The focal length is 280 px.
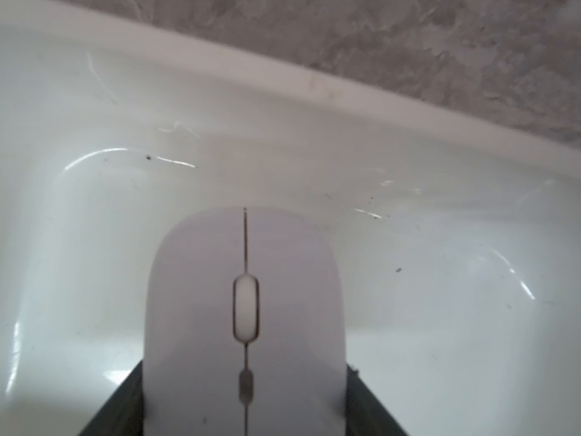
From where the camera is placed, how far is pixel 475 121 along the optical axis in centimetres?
13.6

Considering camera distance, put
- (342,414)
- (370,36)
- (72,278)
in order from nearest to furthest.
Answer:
(342,414) < (72,278) < (370,36)

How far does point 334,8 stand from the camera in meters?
0.119

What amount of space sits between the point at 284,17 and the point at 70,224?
11.6 centimetres

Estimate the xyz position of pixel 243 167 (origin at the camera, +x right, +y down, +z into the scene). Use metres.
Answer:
(-0.020, -0.020, 0.113)

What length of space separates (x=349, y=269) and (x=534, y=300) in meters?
0.087

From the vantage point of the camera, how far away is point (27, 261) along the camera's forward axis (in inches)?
3.71

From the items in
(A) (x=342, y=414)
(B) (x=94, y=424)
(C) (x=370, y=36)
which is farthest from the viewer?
(C) (x=370, y=36)

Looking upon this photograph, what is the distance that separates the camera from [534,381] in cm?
15.2

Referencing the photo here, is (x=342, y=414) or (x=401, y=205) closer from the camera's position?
(x=342, y=414)

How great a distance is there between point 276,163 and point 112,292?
83 mm

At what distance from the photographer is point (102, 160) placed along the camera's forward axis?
0.319 ft

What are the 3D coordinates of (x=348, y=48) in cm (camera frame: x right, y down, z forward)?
(2.3, -6.6, 12.2)

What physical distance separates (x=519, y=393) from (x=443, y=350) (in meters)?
0.043

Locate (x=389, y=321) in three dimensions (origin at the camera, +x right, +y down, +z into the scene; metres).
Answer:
(0.043, 0.043, 0.135)

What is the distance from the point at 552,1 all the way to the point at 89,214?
21.0 cm

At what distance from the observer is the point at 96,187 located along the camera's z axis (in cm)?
9.7

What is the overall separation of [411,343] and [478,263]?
45mm

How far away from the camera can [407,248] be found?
0.133 m

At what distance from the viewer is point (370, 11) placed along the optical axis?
12.3 cm

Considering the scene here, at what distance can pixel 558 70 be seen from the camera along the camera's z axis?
0.466 feet

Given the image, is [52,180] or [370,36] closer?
[52,180]

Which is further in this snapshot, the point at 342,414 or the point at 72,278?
the point at 72,278
